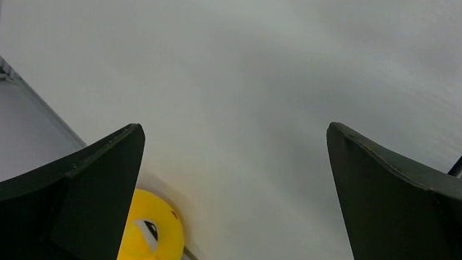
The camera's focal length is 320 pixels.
**Question:** how far to the yellow toy from the fingertips
[meters]
**Answer:** about 0.229 m

